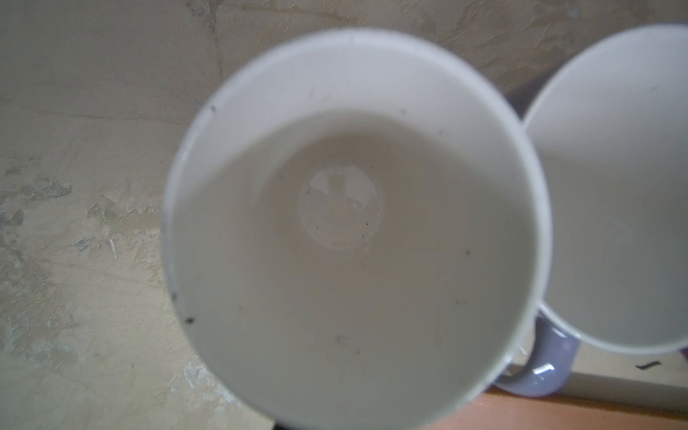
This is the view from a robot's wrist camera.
**Question:** nearer the camera? the surface at (109, 235) or the surface at (321, 374)
**Answer:** the surface at (321, 374)

**Question:** Which sits in front relative to the camera, the surface at (589, 94) or the surface at (55, 81)?
**Answer:** the surface at (589, 94)

**Question:** What distance separates the surface at (589, 94) from the surface at (589, 66)?
**Answer:** approximately 23 millimetres

